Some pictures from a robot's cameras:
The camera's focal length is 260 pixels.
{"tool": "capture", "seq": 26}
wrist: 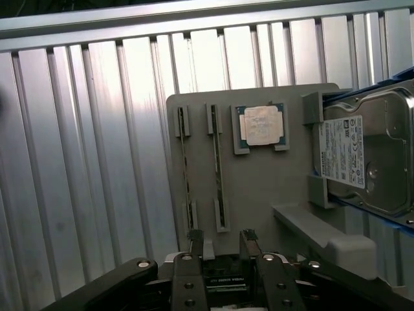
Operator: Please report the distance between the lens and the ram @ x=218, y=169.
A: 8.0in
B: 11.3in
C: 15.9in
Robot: B
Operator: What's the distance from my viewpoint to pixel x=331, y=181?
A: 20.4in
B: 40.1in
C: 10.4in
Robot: C
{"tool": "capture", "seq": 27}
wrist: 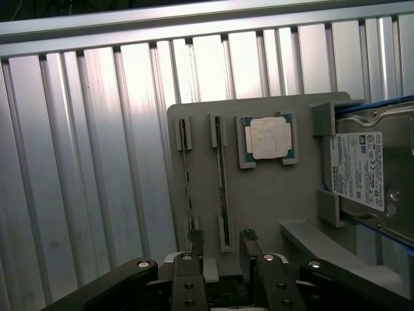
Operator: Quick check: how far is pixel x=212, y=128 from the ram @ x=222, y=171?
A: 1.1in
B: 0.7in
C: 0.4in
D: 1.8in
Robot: D
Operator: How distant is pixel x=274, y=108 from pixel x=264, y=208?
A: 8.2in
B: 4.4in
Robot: B
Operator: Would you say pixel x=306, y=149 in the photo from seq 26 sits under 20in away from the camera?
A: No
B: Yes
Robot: B
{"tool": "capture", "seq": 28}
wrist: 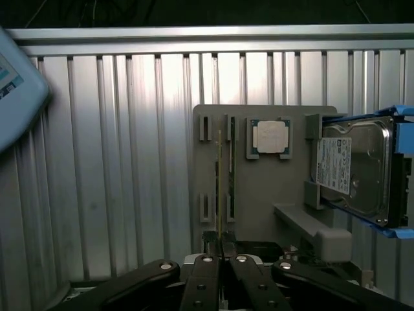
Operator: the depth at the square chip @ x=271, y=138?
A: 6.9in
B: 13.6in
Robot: B
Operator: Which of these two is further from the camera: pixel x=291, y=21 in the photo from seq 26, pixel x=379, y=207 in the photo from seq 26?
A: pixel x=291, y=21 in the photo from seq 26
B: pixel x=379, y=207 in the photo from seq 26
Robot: A
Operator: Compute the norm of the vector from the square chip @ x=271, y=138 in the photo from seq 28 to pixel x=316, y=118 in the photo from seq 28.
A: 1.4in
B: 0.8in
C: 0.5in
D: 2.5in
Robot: D
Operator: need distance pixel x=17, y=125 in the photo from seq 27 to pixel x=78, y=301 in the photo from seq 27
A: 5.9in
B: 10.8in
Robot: B
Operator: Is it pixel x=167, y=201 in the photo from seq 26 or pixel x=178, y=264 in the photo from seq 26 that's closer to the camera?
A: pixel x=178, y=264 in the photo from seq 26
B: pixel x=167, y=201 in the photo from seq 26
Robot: A
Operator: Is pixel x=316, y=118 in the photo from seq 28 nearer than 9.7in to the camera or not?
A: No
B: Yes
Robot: A
